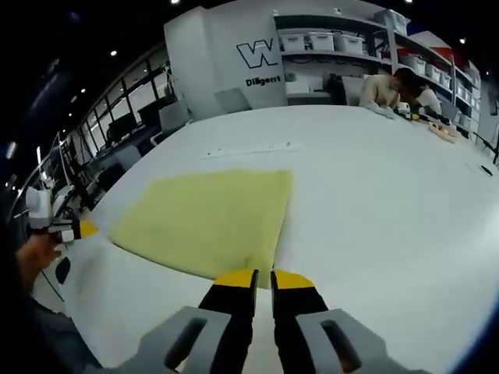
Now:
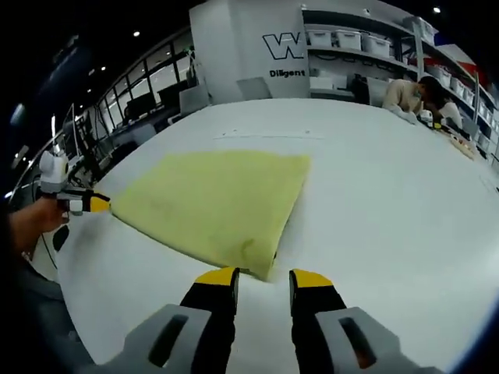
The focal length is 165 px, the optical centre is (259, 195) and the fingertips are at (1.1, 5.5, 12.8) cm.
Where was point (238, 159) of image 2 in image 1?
[227, 180]
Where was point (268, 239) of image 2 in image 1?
[263, 253]
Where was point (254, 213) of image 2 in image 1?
[247, 231]
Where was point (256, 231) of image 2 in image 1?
[251, 246]
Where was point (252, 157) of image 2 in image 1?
[239, 177]
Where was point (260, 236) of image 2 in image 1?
[255, 250]
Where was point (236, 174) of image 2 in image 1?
[226, 196]
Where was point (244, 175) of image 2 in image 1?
[234, 196]
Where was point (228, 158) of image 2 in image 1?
[217, 180]
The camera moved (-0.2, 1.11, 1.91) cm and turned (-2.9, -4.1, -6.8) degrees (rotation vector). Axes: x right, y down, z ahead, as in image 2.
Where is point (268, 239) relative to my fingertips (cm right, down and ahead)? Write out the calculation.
Same point in image 1: (263, 253)
Lens distortion: small
With the camera's turn undone = (263, 253) rotated by (2.9, 4.1, 6.8) degrees = (268, 245)
Parallax in y = 245 - 239 = 6 px, too small to triangulate
Depth by eye ≈ 15.2 cm
Right of the camera = (x - centre x) * depth / focal length = (268 - 259) * 15.2 / 165 = 0.8 cm
Down from the camera = (y - centre y) * depth / focal length = (239 - 195) * 15.2 / 165 = 4.1 cm
From the fingertips = (right, down, depth) - fingertips = (0.8, 4.1, 15.2) - (1.1, 5.5, 12.8) = (-0.3, -1.4, 2.4) cm
Would closing now pinch that exact spot? no
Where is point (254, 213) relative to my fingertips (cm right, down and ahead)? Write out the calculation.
Same point in image 1: (247, 231)
Lens distortion: small
With the camera's turn undone = (247, 231) rotated by (2.9, 4.1, 6.8) degrees = (255, 221)
Parallax in y = 221 - 213 = 8 px, too small to triangulate
Depth by eye ≈ 18.9 cm
Right of the camera = (x - centre x) * depth / focal length = (254 - 259) * 18.9 / 165 = -0.6 cm
Down from the camera = (y - centre y) * depth / focal length = (213 - 195) * 18.9 / 165 = 2.1 cm
From the fingertips = (right, down, depth) - fingertips = (-0.6, 2.1, 18.9) - (1.1, 5.5, 12.8) = (-1.7, -3.4, 6.1) cm
Would closing now pinch that exact spot? no
